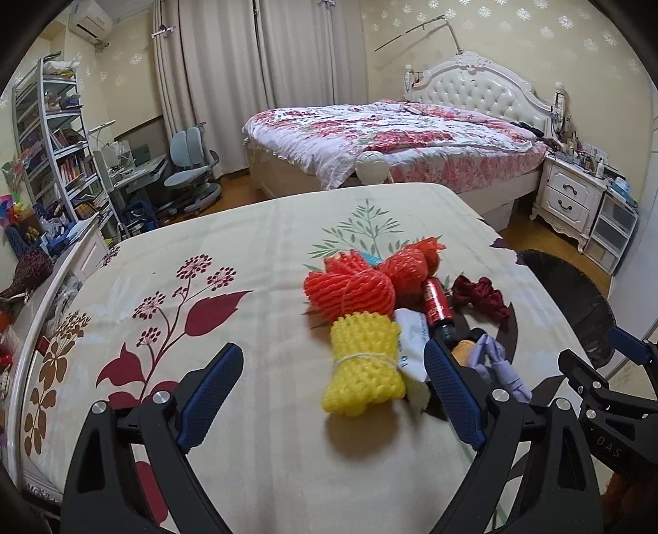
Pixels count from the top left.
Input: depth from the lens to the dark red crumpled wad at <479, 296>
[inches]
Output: approx. 8.2 inches
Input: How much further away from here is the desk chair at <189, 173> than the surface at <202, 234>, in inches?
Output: approx. 62.2 inches
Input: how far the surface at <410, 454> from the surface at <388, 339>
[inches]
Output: approx. 3.4 inches
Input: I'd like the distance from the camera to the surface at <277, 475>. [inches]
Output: approx. 5.2 inches
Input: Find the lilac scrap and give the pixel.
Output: <498, 365>
